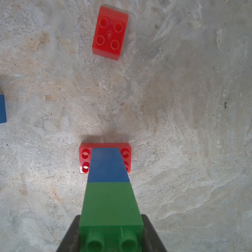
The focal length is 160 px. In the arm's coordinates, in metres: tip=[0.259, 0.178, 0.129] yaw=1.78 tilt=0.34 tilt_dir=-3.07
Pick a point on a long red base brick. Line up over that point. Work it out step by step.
Long red base brick: pixel (85, 159)
Where the gripper would land: (112, 219)
Offset right in the image ≈ -0.030 m
Offset up in the image ≈ 0.005 m
Image right, in the arm's axes = (cos(yaw), sin(yaw)) = (cos(1.78), sin(1.78)) = (-0.208, 0.978)
Image up, in the arm's axes = (-sin(yaw), cos(yaw)) = (-0.978, -0.208)
Move = offset right × image right + offset up × image up = -0.030 × (-0.208, 0.978) + 0.005 × (-0.978, -0.208) = (0.001, -0.030) m
Goal = tip + move = (0.259, 0.178) + (0.001, -0.030) = (0.260, 0.148) m
Length of the move = √(0.001² + (-0.030)²) = 0.030 m
Lined up to begin with (within 0.02 m)? 0.030 ≥ 0.02, so no
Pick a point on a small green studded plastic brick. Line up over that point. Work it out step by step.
Small green studded plastic brick: pixel (111, 207)
Where the gripper would land: (112, 219)
Offset right in the image ≈ -0.001 m
Offset up in the image ≈ 0.013 m
Image right, in the arm's axes = (cos(yaw), sin(yaw)) = (cos(1.78), sin(1.78)) = (-0.208, 0.978)
Image up, in the arm's axes = (-sin(yaw), cos(yaw)) = (-0.978, -0.208)
Move = offset right × image right + offset up × image up = -0.001 × (-0.208, 0.978) + 0.013 × (-0.978, -0.208) = (-0.013, -0.004) m
Goal = tip + move = (0.259, 0.178) + (-0.013, -0.004) = (0.246, 0.174) m
Length of the move = √((-0.013)² + (-0.004)²) = 0.014 m
Lined up to begin with (within 0.02 m)? 0.014 < 0.02, so yes
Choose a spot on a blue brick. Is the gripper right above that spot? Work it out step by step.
Blue brick: pixel (107, 168)
Where the gripper would land: (112, 219)
Offset right in the image ≈ -0.003 m
Offset up in the image ≈ 0.016 m
Image right, in the arm's axes = (cos(yaw), sin(yaw)) = (cos(1.78), sin(1.78)) = (-0.208, 0.978)
Image up, in the arm's axes = (-sin(yaw), cos(yaw)) = (-0.978, -0.208)
Move = offset right × image right + offset up × image up = -0.003 × (-0.208, 0.978) + 0.016 × (-0.978, -0.208) = (-0.015, -0.006) m
Goal = tip + move = (0.259, 0.178) + (-0.015, -0.006) = (0.244, 0.172) m
Length of the move = √((-0.015)² + (-0.006)²) = 0.016 m
Lined up (within 0.02 m)? 0.016 < 0.02, so yes
